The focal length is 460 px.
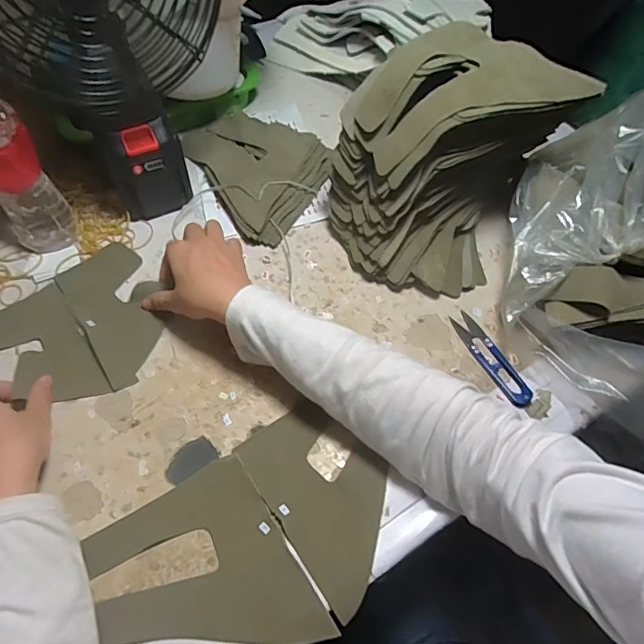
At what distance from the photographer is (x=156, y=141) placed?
1.476ft

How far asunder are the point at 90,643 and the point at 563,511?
302 millimetres

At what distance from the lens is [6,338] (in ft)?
1.43

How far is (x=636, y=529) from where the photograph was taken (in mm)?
225

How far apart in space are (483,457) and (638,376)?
17.0 cm

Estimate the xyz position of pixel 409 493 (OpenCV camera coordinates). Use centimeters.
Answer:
(6.9, 13.6, 36.7)

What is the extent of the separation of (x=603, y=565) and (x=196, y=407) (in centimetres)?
30.6

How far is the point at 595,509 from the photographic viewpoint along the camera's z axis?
0.24 meters

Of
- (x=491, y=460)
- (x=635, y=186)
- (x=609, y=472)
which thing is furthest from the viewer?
(x=635, y=186)

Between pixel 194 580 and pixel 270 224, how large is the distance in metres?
0.33

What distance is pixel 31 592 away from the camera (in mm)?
285

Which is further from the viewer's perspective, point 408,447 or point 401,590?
point 401,590

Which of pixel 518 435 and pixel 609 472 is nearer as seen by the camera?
pixel 609 472

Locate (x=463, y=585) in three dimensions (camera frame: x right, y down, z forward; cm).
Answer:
(14.1, 26.2, 46.3)

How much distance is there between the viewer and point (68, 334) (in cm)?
43.4

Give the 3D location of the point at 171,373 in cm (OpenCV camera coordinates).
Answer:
(-13.6, 4.7, 42.0)

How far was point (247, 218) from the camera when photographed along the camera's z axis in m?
0.49

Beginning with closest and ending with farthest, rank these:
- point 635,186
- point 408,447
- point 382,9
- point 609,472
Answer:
point 609,472 < point 408,447 < point 635,186 < point 382,9

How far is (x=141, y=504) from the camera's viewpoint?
362 millimetres

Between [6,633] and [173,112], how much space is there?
528mm

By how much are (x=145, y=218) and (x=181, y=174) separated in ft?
0.22

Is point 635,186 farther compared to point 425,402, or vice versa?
point 635,186

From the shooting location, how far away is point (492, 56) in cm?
38.5
